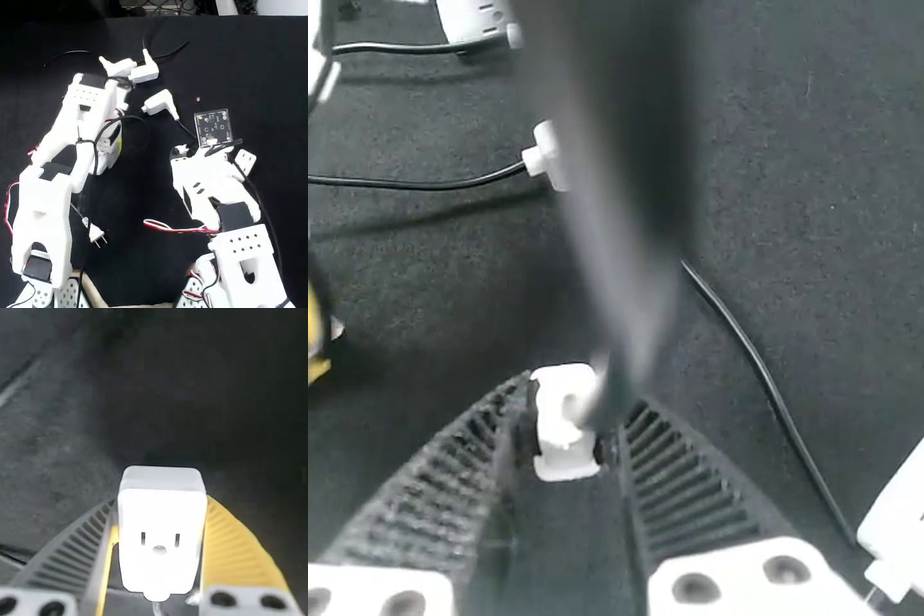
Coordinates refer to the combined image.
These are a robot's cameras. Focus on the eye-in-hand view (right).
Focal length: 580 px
Q: What's the distance to the small white two-prong plug at pixel 558,444 from the camera position?
[A] 5.5 cm [B] 12.0 cm [C] 2.6 cm
A: [B]
Q: am i right that the spot at pixel 596,454 is further from camera than the spot at pixel 412,248
[A] Yes [B] No
A: [B]
Q: What's the camera's distance to the spot at pixel 817,286?
[A] 22.7 cm [B] 4.8 cm [C] 10.5 cm
A: [A]
Q: distance from camera to the spot at pixel 362,217?
[A] 14.3 cm [B] 24.5 cm
A: [B]
